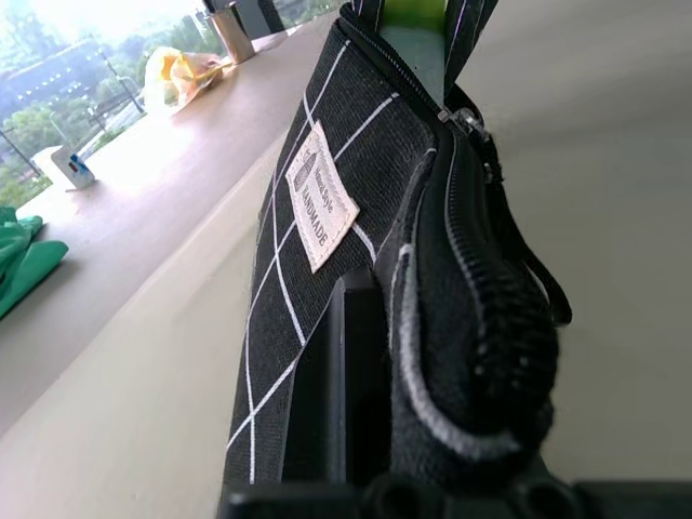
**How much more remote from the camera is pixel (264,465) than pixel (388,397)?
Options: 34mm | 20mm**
34mm

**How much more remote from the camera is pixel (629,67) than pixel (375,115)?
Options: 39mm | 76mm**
76mm

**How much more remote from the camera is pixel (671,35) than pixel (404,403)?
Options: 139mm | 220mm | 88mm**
139mm

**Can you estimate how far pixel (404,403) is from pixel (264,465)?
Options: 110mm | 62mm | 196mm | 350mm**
62mm

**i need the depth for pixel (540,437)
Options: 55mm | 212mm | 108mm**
55mm

